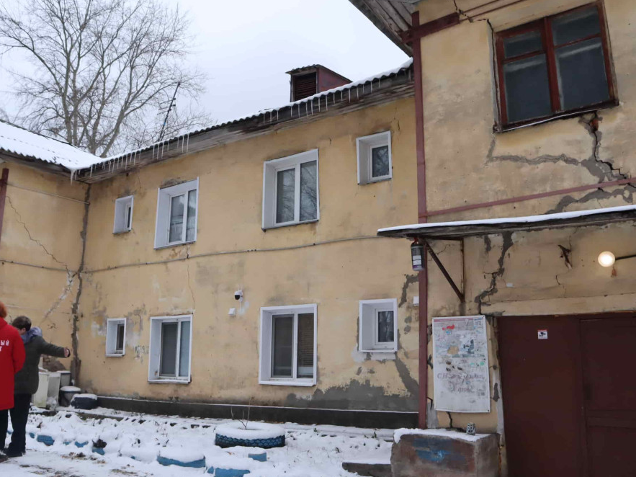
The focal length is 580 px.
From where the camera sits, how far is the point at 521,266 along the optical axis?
19.9ft

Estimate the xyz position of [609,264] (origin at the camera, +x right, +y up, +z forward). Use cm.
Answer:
(274, -24, 560)

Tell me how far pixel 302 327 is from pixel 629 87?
564cm

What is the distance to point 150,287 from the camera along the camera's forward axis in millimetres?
11380

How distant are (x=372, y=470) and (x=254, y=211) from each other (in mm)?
5214

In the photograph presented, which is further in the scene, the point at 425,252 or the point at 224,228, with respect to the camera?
the point at 224,228

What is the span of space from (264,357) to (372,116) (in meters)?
4.27

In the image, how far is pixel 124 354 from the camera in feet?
37.3

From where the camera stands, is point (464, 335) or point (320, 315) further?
point (320, 315)

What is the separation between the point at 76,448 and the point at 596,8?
799 cm

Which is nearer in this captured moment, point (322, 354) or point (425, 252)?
point (425, 252)

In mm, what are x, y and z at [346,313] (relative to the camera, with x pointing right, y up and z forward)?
(429, -1137, 8691)

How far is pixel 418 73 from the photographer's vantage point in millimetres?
7093

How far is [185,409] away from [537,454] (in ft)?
20.7

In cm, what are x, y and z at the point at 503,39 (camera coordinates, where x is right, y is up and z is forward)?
(209, 225, 674)

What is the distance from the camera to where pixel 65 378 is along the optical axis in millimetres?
11971

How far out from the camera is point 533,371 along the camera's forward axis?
20.0 feet

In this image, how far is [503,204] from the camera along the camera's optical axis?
6.15 m

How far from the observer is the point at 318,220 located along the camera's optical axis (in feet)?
30.6

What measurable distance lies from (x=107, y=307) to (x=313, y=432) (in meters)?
6.15

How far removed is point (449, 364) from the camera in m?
6.21

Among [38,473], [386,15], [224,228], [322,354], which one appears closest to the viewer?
[38,473]

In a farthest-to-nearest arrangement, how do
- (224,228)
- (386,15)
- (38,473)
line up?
(224,228)
(386,15)
(38,473)
